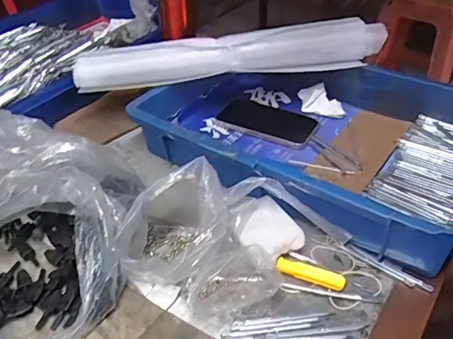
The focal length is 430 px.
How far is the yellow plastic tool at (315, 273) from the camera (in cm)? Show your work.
Edge pixels: (276, 263), (345, 284)
Real span parallel to the image plane ≈ 7.5 cm
Span in the image = √((345 - 276)² + (284 - 263)²) = 72 px
Depth = focal length · real span / span in the image = 430 · 7.5 / 72 = 44.8 cm
